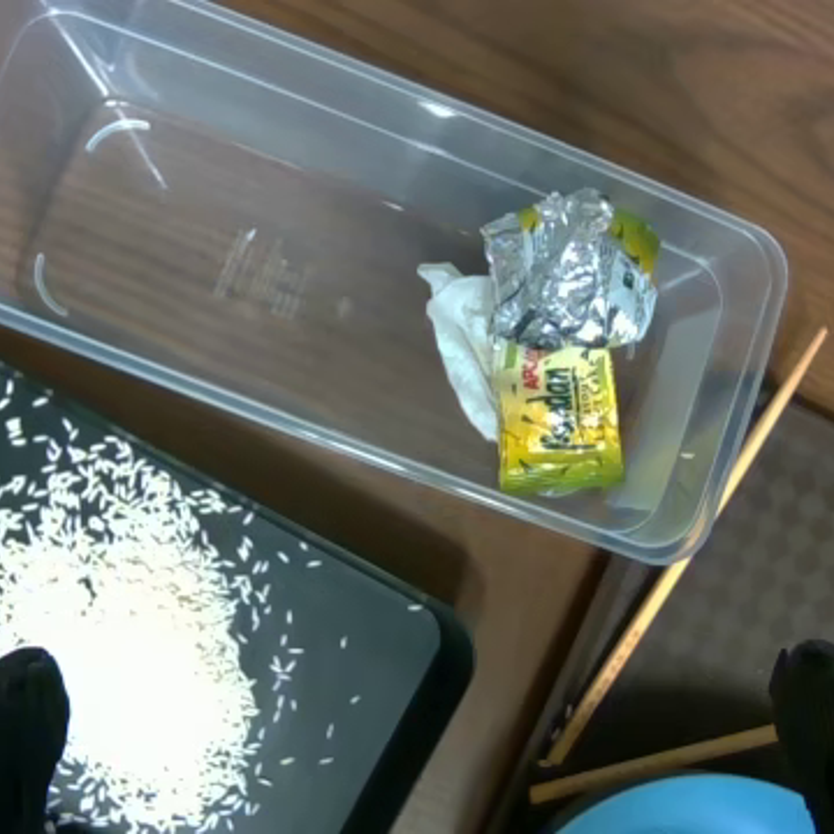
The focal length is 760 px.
Which way the loose white rice @ (116, 626) moves to reach the shallow black tray @ (369, 649), left or right in the image: right.
In the photo, the white paper wad @ (464, 348) appears, relative to the loose white rice @ (116, 626), more to the right.
The vertical direction in the picture that takes the loose white rice @ (116, 626) to the white paper wad @ (464, 348) is up.
